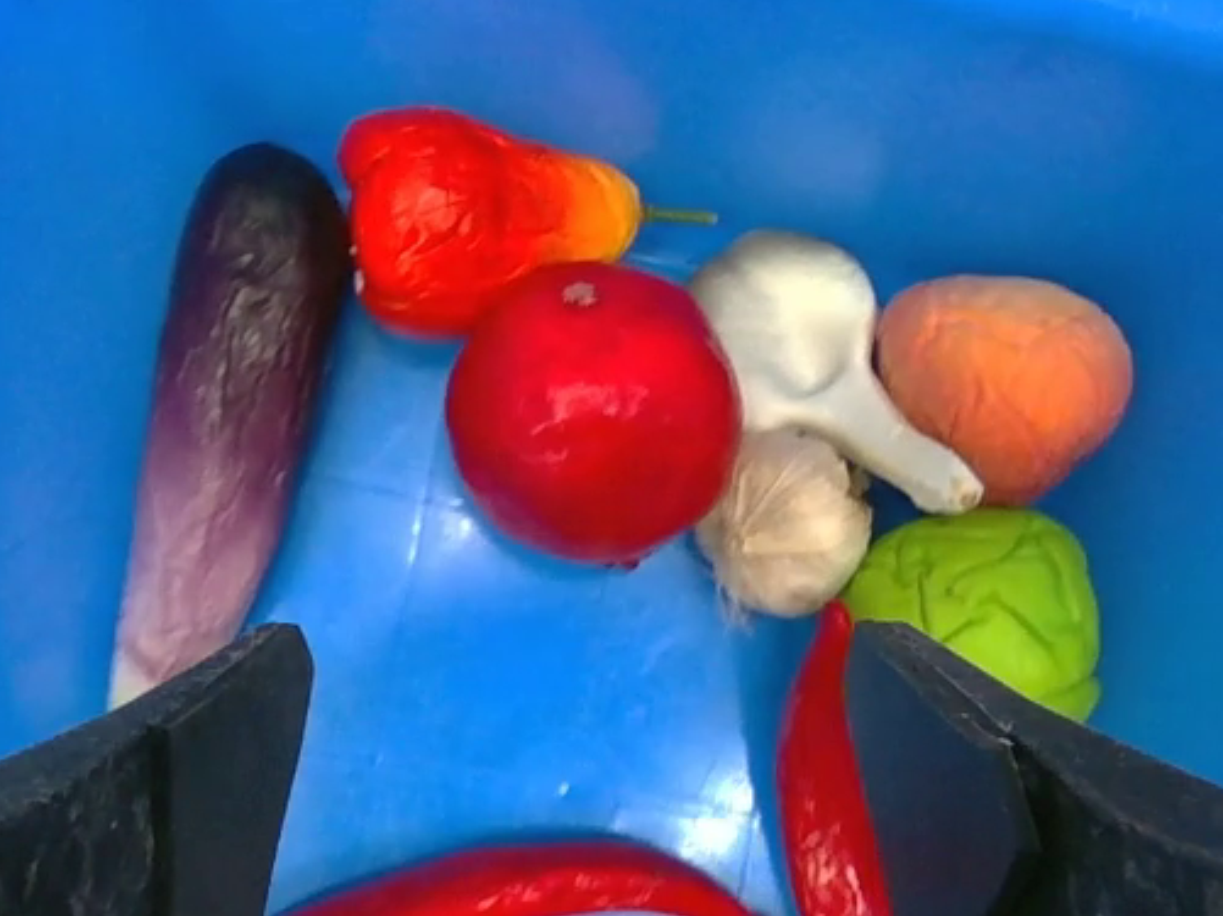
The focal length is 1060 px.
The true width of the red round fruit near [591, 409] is 3 in.
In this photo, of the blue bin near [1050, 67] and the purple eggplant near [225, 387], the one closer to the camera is the blue bin.
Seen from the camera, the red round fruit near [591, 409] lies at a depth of 9 in.
